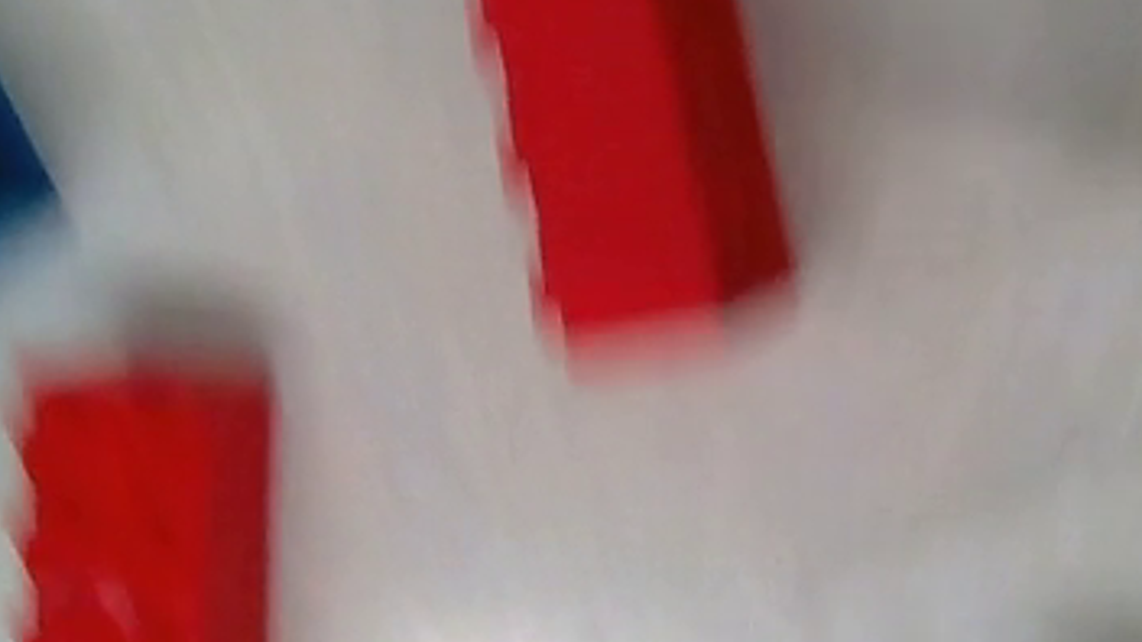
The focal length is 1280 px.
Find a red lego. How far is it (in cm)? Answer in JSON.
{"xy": [147, 549], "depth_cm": 18.3}
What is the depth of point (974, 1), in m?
0.15
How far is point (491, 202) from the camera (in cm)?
17.9
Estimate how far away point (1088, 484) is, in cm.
15.7
